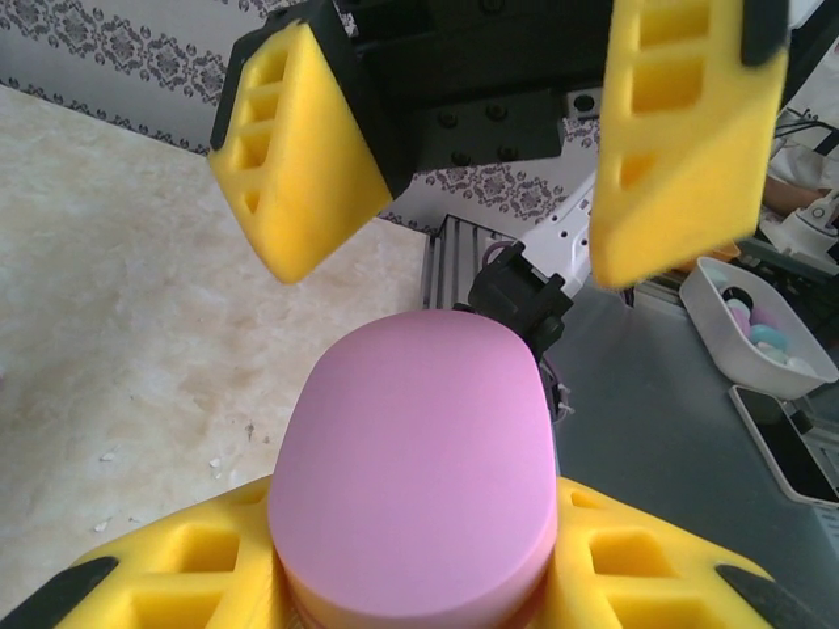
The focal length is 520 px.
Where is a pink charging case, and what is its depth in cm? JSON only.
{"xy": [412, 501], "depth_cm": 6.5}
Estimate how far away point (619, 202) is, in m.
0.08
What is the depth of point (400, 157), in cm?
17.5
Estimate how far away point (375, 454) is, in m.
0.07
